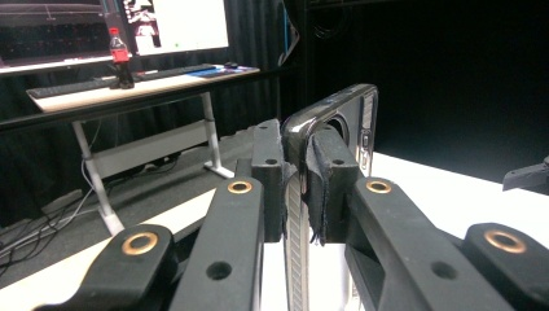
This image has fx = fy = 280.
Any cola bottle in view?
Yes.
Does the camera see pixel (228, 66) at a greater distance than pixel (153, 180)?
No.
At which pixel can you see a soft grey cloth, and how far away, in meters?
I don't see the soft grey cloth anywhere in the frame.
